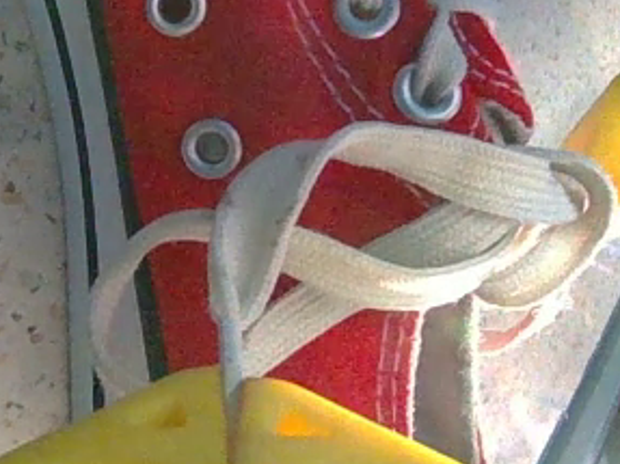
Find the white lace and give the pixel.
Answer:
(394,229)

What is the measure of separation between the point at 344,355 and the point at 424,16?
0.163 feet

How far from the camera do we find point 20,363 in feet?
0.46

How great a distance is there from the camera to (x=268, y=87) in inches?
4.58

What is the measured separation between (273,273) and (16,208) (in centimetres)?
5.6

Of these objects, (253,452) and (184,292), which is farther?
(184,292)

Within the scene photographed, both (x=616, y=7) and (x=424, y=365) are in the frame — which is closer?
(x=424, y=365)

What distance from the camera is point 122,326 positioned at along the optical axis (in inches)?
5.05

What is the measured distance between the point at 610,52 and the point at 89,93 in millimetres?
343

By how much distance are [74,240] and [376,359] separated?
0.06 m

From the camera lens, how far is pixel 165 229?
0.11 m

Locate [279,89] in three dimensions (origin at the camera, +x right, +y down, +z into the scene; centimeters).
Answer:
(-0.4, -2.0, 11.7)

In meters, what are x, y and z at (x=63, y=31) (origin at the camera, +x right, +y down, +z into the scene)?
(-0.039, -0.031, 0.127)

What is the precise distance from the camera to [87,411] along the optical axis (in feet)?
0.49

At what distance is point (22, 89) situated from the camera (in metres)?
0.13

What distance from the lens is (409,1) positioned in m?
0.12

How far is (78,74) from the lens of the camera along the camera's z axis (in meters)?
0.13

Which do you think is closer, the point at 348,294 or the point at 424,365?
the point at 348,294
